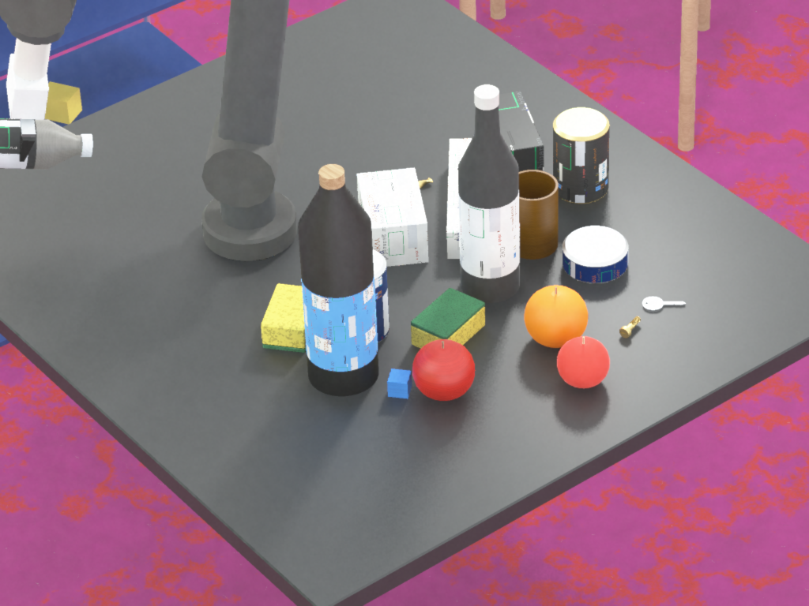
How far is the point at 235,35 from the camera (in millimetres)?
3751

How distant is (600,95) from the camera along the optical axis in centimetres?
541.7

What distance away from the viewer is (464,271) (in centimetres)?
384.4

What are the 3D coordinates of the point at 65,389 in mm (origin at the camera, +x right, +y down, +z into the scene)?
(-423, 108, 3776)

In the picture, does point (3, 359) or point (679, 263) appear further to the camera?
point (3, 359)

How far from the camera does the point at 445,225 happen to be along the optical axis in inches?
156.81

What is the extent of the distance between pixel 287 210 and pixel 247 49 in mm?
287

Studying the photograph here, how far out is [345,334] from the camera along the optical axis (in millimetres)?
3657

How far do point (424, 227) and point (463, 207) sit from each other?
0.391 ft

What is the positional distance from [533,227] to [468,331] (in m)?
0.19

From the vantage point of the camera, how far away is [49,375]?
3.80 metres

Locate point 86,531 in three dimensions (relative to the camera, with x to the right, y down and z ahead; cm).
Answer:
(-48.0, 34.5, 456.2)

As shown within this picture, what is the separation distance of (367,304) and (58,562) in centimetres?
105.6

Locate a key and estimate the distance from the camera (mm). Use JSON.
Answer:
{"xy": [658, 304], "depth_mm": 3833}

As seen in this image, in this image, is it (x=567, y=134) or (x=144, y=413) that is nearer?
(x=144, y=413)

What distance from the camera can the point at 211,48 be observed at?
18.291 ft

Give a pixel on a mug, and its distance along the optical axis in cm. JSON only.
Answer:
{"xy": [538, 214], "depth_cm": 387.4}

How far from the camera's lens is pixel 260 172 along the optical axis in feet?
12.64
